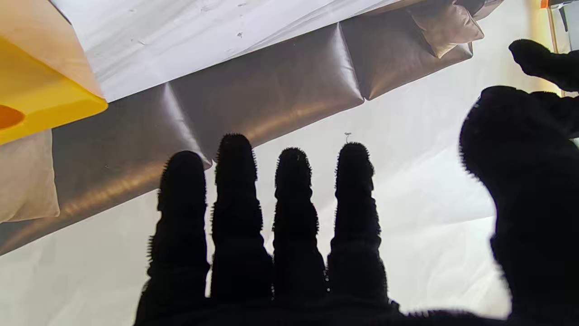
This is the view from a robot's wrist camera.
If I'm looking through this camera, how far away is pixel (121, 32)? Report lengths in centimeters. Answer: 24.4 centimeters from the camera.
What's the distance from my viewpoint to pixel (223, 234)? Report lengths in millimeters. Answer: Depth: 94 millimeters.
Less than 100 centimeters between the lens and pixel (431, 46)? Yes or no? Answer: yes
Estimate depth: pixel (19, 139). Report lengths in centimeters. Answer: 41.2 centimeters or so.
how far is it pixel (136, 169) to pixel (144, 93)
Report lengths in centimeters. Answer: Looks like 14.3 centimeters.
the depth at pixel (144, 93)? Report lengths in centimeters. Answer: 46.5 centimeters.
